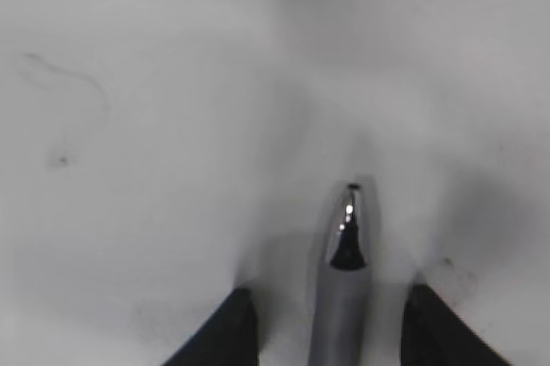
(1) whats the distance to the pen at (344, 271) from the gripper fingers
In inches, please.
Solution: It measures 0.8 in.
